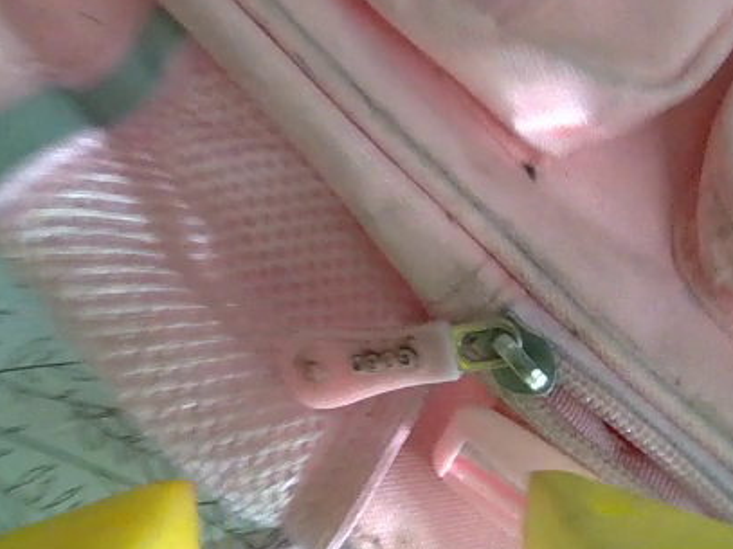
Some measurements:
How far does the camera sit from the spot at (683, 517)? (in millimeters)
Close to 77 millimeters.

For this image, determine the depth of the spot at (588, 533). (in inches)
Around 2.9 inches.

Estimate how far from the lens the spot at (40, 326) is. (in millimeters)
It's 147 millimeters away.

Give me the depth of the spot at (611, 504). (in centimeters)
8.2 centimeters from the camera.

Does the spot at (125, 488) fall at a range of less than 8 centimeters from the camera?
No

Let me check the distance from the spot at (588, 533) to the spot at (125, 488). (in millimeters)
Roughly 104 millimeters in a straight line.

